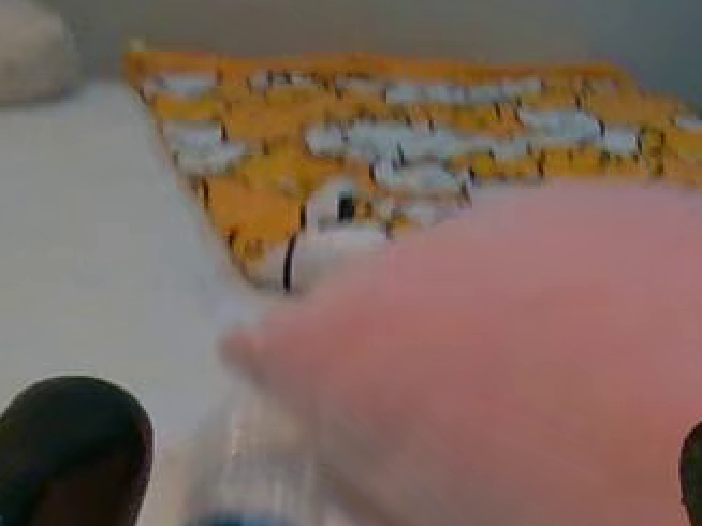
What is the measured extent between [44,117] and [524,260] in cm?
79.3

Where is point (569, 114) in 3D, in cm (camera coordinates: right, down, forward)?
(28.2, -18.7, 115.6)

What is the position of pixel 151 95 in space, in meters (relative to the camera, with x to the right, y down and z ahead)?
(-0.239, -0.198, 1.080)

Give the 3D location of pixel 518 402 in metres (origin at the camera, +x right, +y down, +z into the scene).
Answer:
(0.059, 0.049, 0.305)

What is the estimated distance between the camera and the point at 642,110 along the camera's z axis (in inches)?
47.03

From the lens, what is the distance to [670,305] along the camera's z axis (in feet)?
1.00

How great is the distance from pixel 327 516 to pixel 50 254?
0.38 m

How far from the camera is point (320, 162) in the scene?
88.9 centimetres

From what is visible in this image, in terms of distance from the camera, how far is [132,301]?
62.0 centimetres

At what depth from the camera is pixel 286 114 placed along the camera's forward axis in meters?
1.04

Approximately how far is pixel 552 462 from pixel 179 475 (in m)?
0.21

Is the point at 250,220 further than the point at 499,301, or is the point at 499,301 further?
the point at 250,220

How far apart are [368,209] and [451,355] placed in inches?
16.56

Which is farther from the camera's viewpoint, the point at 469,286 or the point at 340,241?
the point at 340,241

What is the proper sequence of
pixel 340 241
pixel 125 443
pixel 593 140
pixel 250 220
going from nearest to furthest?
pixel 125 443
pixel 340 241
pixel 250 220
pixel 593 140

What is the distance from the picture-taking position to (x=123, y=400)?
9.7 centimetres

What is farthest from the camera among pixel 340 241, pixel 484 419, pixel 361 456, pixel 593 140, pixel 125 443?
pixel 593 140

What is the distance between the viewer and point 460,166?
91.6 centimetres

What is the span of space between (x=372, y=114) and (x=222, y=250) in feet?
1.36

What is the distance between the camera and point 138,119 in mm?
1027

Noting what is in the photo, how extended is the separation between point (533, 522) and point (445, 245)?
135mm

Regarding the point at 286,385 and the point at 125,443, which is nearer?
the point at 125,443

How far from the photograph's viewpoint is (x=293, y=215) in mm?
746
